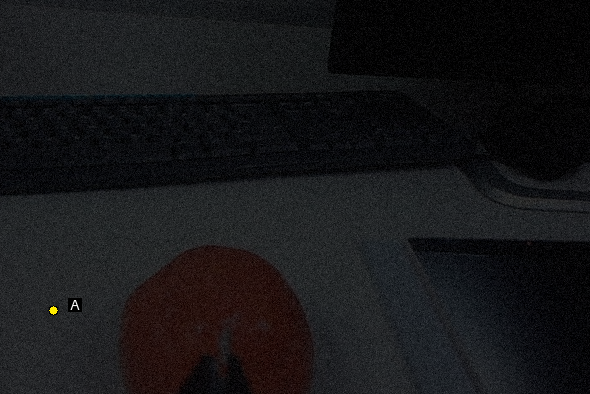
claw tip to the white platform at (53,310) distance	22.1 cm
